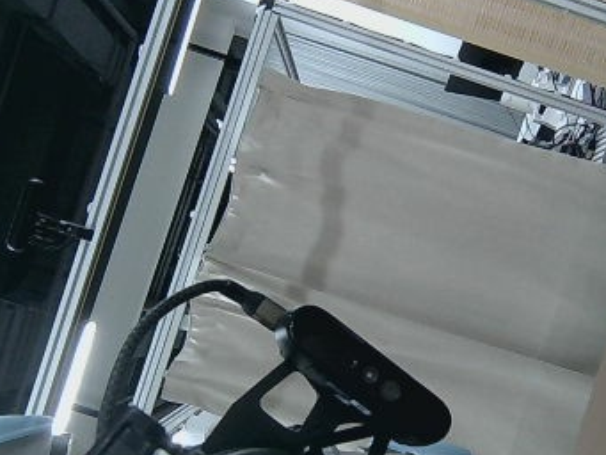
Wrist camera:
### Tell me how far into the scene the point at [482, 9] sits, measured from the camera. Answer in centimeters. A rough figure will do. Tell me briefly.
The camera is separated from the point at [482, 9] by 195 centimeters.

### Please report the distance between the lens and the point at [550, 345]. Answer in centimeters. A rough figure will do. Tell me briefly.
Seen from the camera, the point at [550, 345] lies at a depth of 197 centimeters.

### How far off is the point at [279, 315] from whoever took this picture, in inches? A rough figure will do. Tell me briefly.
From the lens, the point at [279, 315] is about 16 inches away.

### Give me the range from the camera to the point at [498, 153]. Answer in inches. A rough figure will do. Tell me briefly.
Relative to the camera, the point at [498, 153] sits at a depth of 80 inches.

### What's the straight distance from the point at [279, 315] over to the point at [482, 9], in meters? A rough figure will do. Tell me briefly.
Measured in 3D, the distance from the point at [279, 315] to the point at [482, 9] is 1.69 meters.

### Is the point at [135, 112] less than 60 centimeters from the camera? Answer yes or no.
No.

